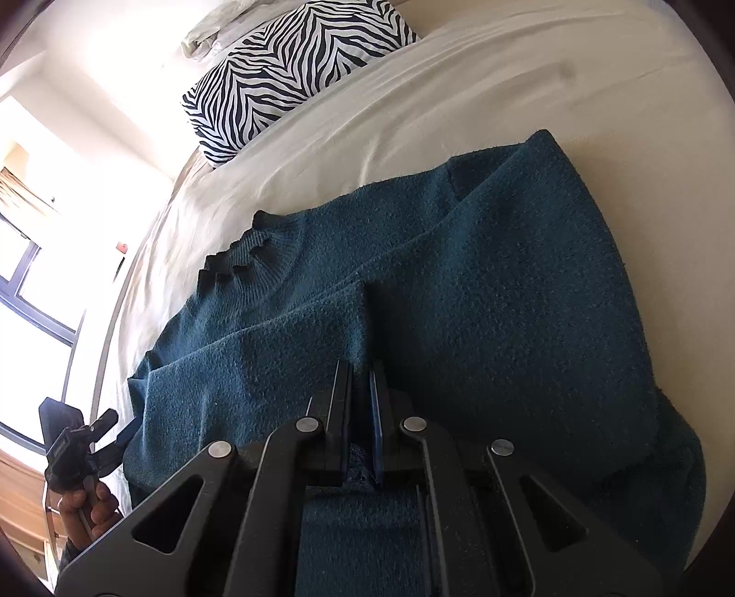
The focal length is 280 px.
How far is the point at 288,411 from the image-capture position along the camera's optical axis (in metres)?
0.127

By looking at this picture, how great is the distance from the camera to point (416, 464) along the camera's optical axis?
0.064m

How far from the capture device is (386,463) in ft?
0.211

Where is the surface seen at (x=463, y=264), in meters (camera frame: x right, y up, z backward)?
(0.045, 0.014, -0.123)

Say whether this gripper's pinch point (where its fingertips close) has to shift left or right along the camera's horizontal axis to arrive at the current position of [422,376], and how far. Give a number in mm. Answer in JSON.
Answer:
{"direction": "right", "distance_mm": 23}

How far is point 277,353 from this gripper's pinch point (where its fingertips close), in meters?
0.049

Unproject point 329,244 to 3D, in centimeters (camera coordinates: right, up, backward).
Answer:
(-2.3, 3.4, -19.0)

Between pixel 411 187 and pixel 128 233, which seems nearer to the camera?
pixel 411 187

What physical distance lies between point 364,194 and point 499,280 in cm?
11.6

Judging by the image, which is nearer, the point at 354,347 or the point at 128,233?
the point at 354,347

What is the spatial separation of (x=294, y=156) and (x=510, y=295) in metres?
0.301

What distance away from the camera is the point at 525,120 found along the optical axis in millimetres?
150

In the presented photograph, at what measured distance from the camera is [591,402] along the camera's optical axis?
0.220 feet

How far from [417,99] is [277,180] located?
17.9 cm

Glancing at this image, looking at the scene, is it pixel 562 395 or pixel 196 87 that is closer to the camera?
pixel 562 395

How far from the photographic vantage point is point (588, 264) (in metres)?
0.086

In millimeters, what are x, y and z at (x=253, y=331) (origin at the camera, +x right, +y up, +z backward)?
(-65, -21, -159)

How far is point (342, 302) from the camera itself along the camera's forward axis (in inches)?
5.48

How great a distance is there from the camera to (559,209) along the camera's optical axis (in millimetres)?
101

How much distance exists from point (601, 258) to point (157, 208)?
7.441 feet

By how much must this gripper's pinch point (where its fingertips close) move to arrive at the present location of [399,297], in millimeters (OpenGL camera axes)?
(16, 36, -6)

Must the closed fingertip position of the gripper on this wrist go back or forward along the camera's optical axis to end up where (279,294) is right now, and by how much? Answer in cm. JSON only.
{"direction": "forward", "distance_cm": 7.0}

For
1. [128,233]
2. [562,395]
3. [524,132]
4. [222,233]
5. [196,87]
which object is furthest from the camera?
[128,233]

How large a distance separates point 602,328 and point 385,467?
0.282ft

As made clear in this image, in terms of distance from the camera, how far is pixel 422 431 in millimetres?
71

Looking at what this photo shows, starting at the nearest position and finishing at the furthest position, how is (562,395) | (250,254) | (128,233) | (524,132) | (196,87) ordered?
(562,395) → (524,132) → (250,254) → (196,87) → (128,233)

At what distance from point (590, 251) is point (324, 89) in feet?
1.817
